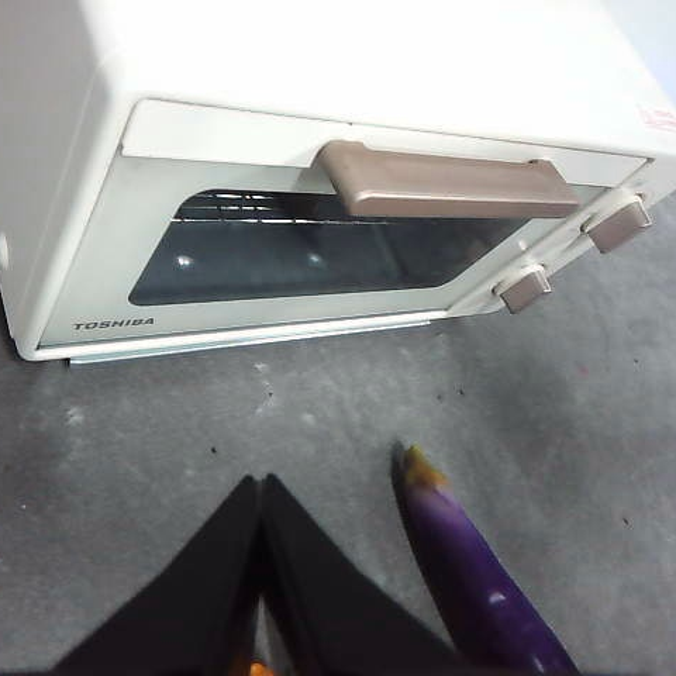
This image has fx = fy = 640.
Q1. Still short of the eggplant located at <476, 564> after the jaws advance 400 millimetres straight ahead?
A1. no

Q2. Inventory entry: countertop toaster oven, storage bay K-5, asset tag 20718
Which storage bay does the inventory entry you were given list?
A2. Bay K-5

Q3. How far left or right should I steer the arm to line up with the eggplant located at <476, 564>? Say it as you would aloud.
A3. right one hundred twenty-one millimetres

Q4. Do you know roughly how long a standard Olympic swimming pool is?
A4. 50 metres

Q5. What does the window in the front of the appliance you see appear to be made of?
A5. It looks like it's made of dark, see-through glass.

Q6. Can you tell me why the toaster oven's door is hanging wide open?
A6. The oven's door is actually shut.

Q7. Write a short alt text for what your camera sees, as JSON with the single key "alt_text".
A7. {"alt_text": "A white Toshiba toaster oven on a grey surface, with a long purple vegetable in front of it and dark gripper fingers at the bottom edge."}

